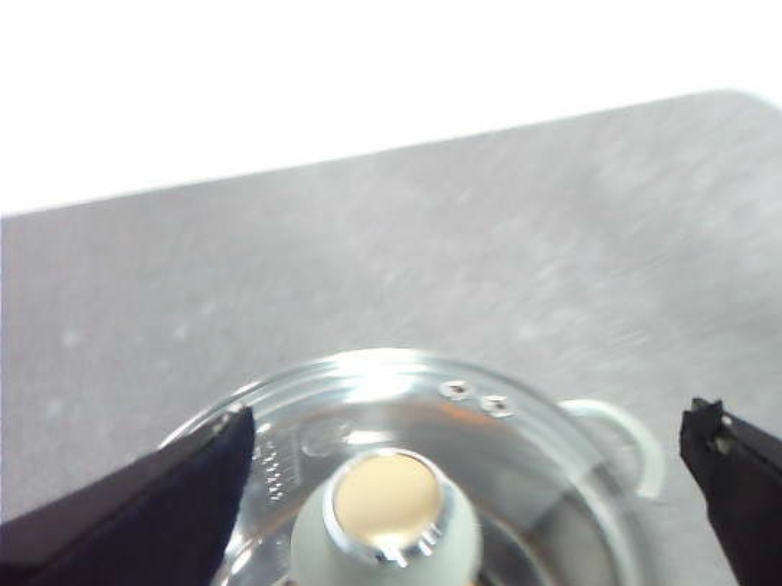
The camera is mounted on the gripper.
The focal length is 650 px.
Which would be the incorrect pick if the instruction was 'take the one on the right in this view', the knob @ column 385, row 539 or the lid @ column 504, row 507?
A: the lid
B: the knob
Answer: B
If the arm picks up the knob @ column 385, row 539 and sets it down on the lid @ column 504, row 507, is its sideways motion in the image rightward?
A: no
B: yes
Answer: B
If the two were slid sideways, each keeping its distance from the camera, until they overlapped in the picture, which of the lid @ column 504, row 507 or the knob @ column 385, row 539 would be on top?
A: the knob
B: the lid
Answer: A
